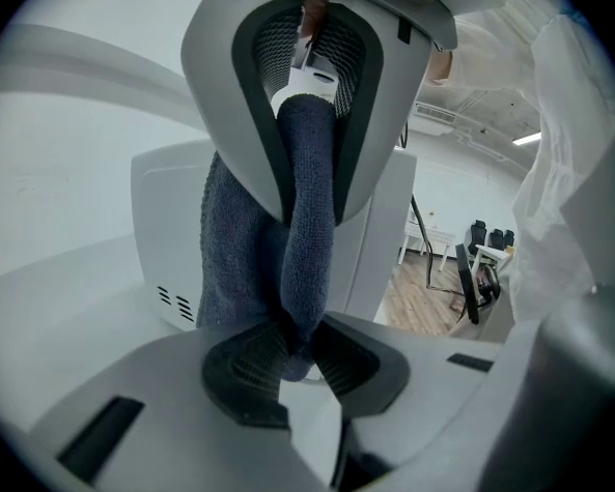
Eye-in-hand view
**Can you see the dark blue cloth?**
Yes

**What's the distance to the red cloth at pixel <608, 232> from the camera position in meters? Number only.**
Red cloth not visible

